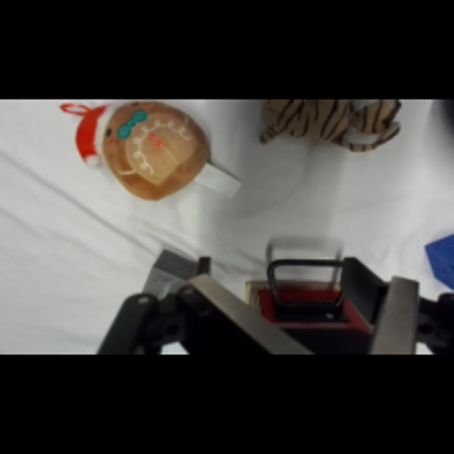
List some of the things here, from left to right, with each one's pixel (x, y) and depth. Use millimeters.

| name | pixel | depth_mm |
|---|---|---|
| gingerbread plush toy | [155, 148] | 231 |
| tiger plush toy | [353, 124] | 243 |

